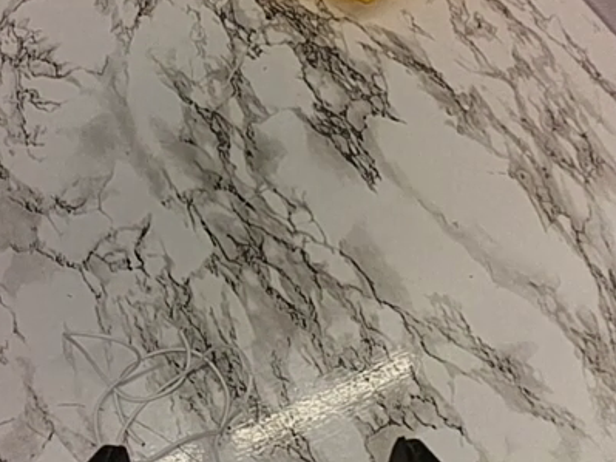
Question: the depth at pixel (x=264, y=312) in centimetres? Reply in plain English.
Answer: Pixel (x=264, y=312) lies at roughly 27.9 centimetres from the camera.

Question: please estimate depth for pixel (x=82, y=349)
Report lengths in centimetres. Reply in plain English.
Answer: Measured from the camera, pixel (x=82, y=349) is 25.4 centimetres away.

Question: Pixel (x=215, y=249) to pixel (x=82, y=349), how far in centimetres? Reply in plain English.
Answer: distance from pixel (x=215, y=249) to pixel (x=82, y=349) is roughly 9.0 centimetres

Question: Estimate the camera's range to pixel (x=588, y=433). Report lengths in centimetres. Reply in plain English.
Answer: The estimated depth of pixel (x=588, y=433) from the camera is 27.7 centimetres.

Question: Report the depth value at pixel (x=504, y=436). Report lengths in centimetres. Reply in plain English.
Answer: The estimated depth of pixel (x=504, y=436) from the camera is 27.0 centimetres.

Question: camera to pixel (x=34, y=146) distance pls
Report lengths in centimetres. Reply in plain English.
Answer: From the viewpoint of this photo, pixel (x=34, y=146) is 29.6 centimetres away.

